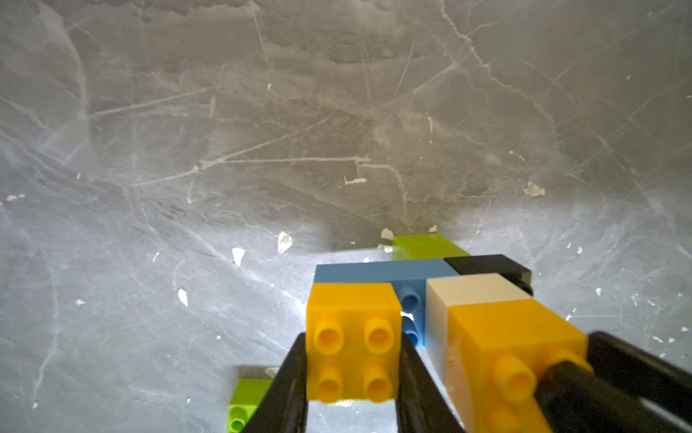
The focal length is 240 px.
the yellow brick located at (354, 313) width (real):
3.1 cm
